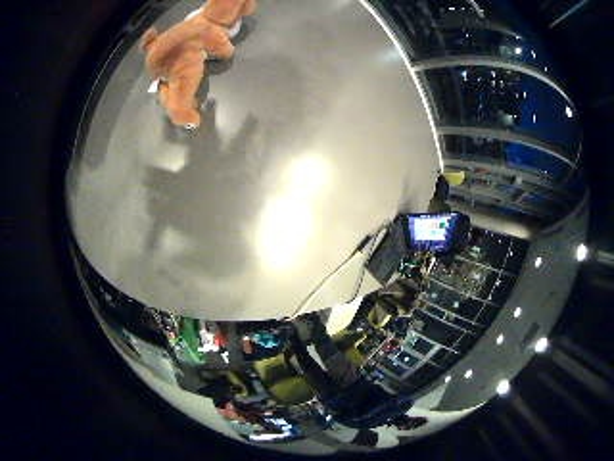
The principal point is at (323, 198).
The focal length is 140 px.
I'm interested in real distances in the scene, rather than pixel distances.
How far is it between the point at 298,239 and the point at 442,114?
2.985 m

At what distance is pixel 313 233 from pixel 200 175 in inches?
9.05

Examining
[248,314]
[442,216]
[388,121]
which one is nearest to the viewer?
[248,314]

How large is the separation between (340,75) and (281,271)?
16.87 inches

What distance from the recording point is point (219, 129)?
157 millimetres

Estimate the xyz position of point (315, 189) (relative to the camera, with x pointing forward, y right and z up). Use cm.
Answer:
(27.7, -1.8, 0.6)

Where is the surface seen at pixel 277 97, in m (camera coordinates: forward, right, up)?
(0.194, -0.075, 0.150)

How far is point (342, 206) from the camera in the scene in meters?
0.333

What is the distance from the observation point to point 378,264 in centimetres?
50.7

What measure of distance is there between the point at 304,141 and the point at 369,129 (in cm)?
19.2

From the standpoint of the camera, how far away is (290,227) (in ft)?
0.847

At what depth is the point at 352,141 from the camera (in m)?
0.311

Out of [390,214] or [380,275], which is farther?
[380,275]

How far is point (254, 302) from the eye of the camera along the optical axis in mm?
232

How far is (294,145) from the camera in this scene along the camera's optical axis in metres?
0.232

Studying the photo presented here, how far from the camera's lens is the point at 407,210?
613 mm

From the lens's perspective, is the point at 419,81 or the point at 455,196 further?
the point at 455,196

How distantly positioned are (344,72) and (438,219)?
57.9 cm

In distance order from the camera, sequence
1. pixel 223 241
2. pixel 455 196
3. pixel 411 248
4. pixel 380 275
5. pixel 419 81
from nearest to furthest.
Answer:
pixel 223 241
pixel 380 275
pixel 411 248
pixel 419 81
pixel 455 196

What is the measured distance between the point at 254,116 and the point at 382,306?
6.732 ft

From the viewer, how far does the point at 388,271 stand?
0.607 m

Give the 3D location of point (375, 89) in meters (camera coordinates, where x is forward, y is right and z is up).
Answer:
(0.322, 0.135, 0.278)

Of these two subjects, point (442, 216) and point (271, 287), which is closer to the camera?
point (271, 287)
